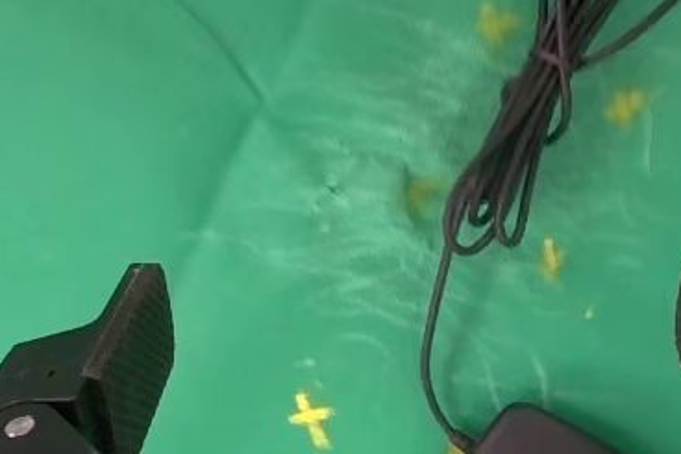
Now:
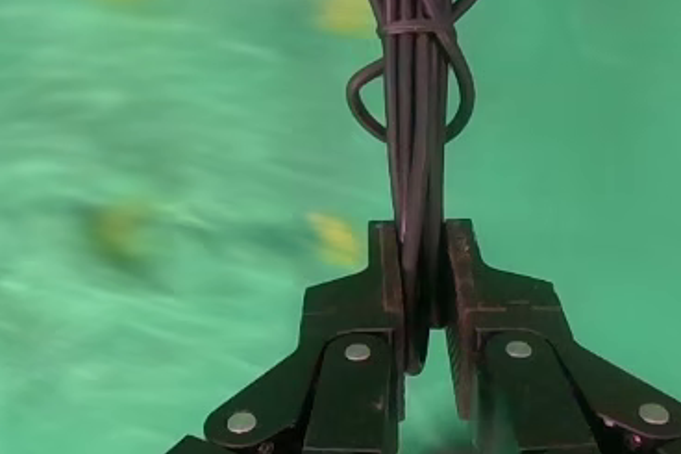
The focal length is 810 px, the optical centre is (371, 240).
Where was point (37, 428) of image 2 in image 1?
[309, 306]
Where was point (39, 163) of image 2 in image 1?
[395, 131]
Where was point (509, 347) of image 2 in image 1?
on the gripper
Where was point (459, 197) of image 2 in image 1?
[644, 266]
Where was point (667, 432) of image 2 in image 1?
on the gripper
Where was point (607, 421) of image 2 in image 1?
on the gripper
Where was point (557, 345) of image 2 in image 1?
on the gripper
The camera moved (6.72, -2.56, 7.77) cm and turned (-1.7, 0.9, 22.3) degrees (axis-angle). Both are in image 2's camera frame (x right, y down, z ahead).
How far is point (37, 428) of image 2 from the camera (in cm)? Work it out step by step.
Same point in image 1: (309, 306)
Lens distortion: small
With the camera's turn undone = (309, 306) rotated by (1.7, -0.9, -22.3) degrees = (322, 304)
Disparity in x = 322 - 37 = 285 px
Pixels from centre = 322 - 371 = -49 px
Depth = (focal length · move right - pixels from centre · move ahead) / disparity = (810 · 6.72 - (-49) · 7.77) / 285 = (5443.2 - (-380.73)) / 285 = 5823.93 / 285 = 20.4 cm
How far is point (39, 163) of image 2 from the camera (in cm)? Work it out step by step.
Same point in image 1: (395, 131)
Lens distortion: small
With the camera's turn undone = (395, 131) rotated by (1.7, -0.9, -22.3) degrees = (335, 109)
Disparity in x = 335 - 39 = 296 px
Pixels from centre = 335 - 371 = -36 px
Depth = (focal length · move right - pixels from centre · move ahead) / disparity = (810 · 6.72 - (-36) · 7.77) / 296 = (5443.2 - (-279.72)) / 296 = 5722.92 / 296 = 19.3 cm
